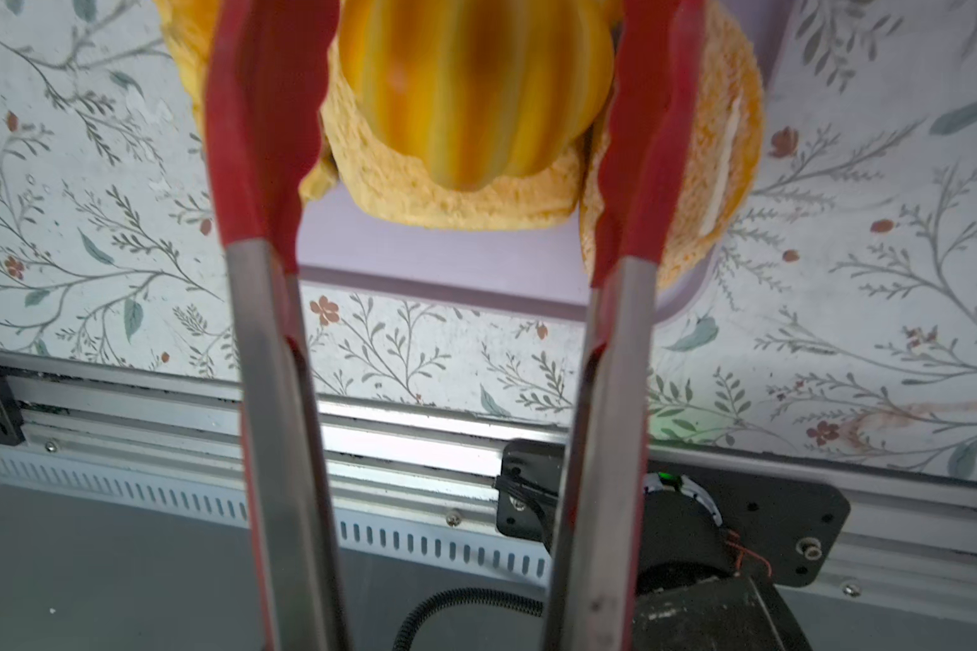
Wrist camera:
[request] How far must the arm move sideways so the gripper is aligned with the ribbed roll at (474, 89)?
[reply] 8 millimetres to the right
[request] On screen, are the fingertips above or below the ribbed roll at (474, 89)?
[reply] below
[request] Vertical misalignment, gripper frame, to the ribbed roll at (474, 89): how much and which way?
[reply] 98 millimetres up
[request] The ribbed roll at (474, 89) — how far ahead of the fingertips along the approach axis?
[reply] 81 millimetres
